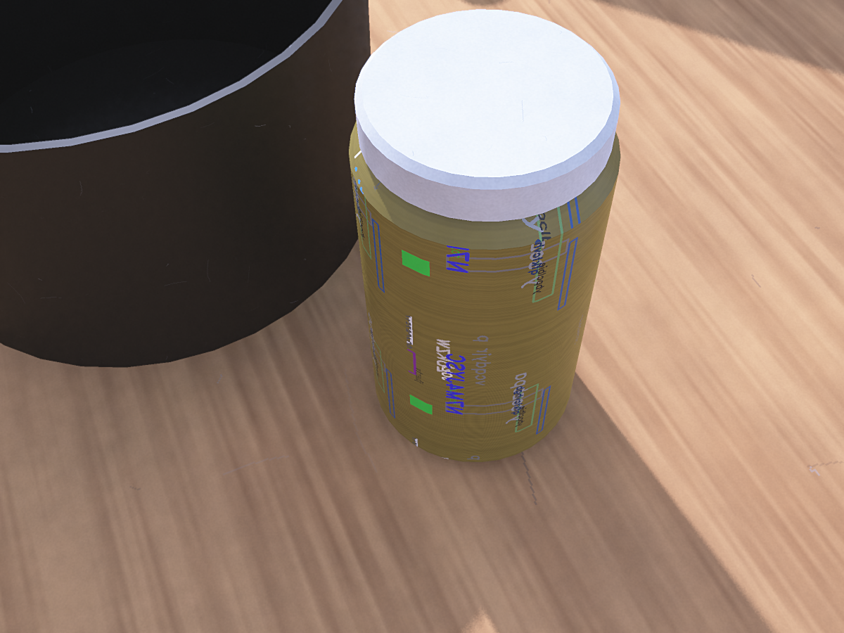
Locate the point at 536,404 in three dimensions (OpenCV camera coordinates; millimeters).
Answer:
(37, 28, 295)

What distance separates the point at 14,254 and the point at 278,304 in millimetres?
98

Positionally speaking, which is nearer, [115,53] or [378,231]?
[378,231]

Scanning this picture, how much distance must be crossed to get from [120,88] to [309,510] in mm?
237

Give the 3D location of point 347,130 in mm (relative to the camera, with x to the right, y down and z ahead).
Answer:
(-27, -67, 332)

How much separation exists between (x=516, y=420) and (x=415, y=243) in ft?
0.300

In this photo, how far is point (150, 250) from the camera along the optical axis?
0.298 meters

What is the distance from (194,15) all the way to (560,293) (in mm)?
283

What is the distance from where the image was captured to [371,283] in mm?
267

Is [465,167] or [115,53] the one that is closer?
[465,167]

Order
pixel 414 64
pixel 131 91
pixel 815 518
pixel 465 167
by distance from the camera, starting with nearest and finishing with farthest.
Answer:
1. pixel 465 167
2. pixel 414 64
3. pixel 815 518
4. pixel 131 91

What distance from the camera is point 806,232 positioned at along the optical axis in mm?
382

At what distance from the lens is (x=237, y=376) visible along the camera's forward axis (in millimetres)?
346

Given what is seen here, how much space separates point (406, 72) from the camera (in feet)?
0.764

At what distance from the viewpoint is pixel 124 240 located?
29.1 cm

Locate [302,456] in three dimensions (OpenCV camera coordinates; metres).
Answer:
(-0.043, 0.049, 0.326)

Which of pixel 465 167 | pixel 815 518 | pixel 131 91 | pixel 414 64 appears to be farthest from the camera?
pixel 131 91

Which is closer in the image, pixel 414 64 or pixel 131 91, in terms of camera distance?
pixel 414 64

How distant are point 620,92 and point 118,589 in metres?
0.306

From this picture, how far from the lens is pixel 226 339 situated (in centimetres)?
35.1

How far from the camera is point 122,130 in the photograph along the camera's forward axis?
258 millimetres

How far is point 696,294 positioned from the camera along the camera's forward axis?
365mm

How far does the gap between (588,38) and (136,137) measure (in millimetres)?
272
